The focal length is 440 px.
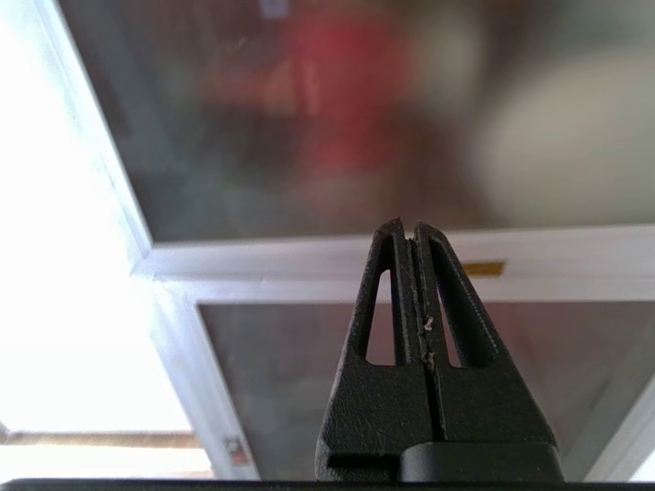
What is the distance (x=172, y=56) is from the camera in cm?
33.2

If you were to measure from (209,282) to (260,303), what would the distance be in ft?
0.187

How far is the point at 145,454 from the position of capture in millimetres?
1130

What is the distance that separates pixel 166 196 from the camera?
41.0 centimetres

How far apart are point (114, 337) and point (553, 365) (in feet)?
2.627

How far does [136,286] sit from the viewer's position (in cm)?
48.6

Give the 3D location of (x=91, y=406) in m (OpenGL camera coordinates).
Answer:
(-0.548, -0.377, -1.079)

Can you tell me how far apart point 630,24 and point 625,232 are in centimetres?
18.1

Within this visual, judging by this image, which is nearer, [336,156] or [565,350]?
[336,156]

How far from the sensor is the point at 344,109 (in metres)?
0.344

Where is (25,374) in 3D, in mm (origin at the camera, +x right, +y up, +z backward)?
(-653, -282, -1019)

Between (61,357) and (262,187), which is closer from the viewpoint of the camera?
(262,187)

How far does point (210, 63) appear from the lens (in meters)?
0.332

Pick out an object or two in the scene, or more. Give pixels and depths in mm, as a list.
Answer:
- door [570, 253]: 397 mm

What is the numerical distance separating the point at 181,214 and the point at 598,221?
0.384 metres

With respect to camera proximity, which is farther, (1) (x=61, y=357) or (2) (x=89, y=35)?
(1) (x=61, y=357)

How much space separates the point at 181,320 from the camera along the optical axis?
1.680ft

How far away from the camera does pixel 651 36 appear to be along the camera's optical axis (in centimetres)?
29.0
